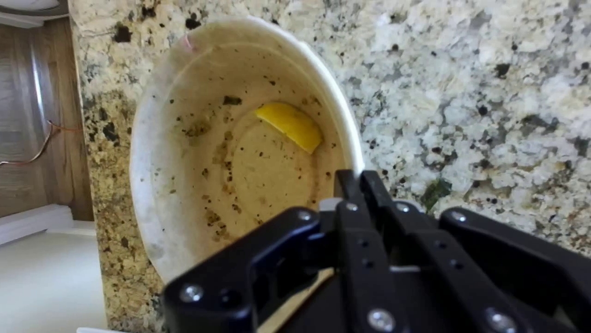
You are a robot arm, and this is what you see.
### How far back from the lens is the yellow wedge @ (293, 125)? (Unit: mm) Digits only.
255

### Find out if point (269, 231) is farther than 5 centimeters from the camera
Yes.

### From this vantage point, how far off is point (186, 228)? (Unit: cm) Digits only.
27.0

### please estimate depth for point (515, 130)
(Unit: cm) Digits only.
23.3

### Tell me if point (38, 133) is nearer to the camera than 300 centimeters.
Yes.

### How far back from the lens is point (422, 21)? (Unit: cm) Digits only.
24.0

